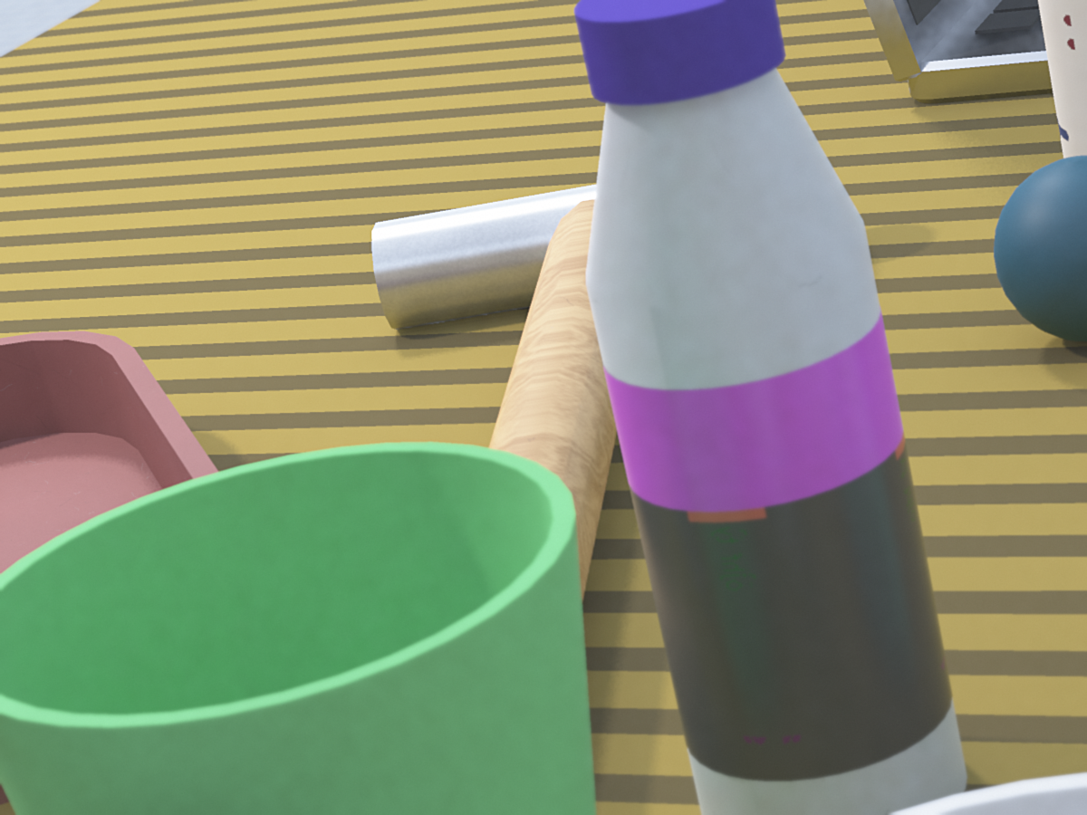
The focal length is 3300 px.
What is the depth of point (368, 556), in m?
0.480
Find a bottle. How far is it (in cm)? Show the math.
Pixel: (760, 425)
Endpoints: (618, 430), (893, 376)
Apparent size = sqrt((893 - 618)^2 + (430 - 376)^2) = 280 px
Real size ≈ 4.3 cm
Distance from the camera = focal length * real size / apparent size = 3300 * 4.3 / 280 = 50.7 cm
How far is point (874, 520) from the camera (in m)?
0.508
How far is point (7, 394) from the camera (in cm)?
78.6
